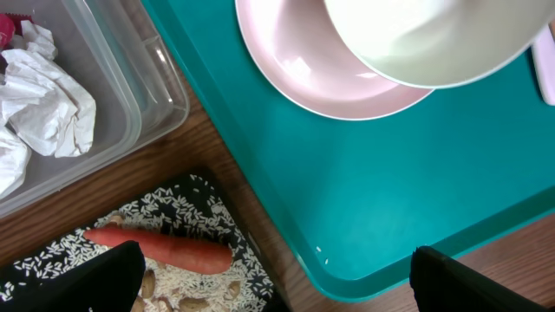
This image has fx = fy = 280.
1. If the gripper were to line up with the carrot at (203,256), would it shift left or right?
left
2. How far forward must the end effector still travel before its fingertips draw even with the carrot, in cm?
11.1
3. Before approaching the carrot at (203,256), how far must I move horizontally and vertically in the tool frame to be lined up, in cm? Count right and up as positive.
-6.5, -11.5
